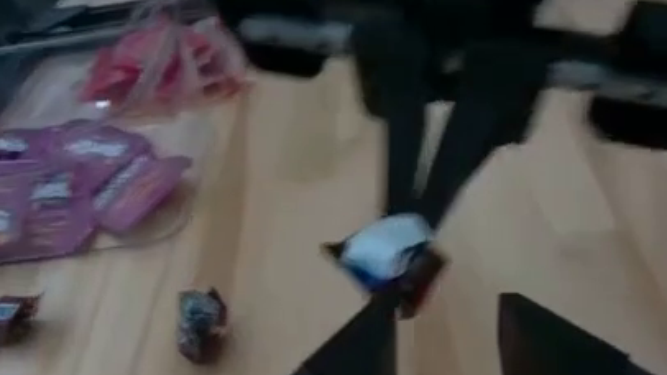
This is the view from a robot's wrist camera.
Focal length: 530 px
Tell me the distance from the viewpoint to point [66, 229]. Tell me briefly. Depth: 39.5 centimetres.
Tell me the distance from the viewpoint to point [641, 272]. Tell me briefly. Depth: 28.5 centimetres.
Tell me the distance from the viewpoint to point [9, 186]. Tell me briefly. Depth: 40.6 centimetres.
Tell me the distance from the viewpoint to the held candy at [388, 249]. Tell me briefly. Depth: 14.8 centimetres.
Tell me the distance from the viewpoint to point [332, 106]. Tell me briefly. Depth: 46.7 centimetres.
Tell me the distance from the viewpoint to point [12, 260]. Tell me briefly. Depth: 39.4 centimetres.
